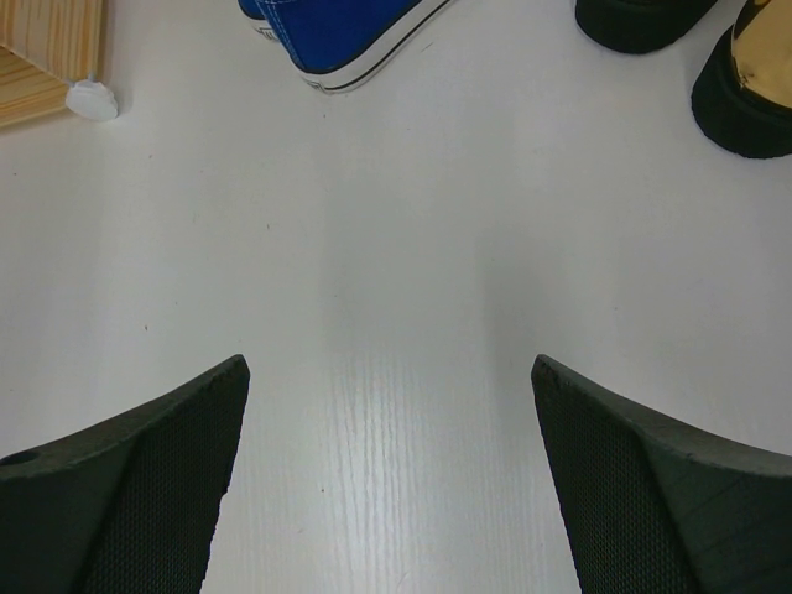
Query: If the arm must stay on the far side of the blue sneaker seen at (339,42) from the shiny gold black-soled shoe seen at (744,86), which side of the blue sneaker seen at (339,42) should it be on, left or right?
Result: left
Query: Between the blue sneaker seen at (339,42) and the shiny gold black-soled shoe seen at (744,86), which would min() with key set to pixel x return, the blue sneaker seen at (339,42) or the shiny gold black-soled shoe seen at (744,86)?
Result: the blue sneaker
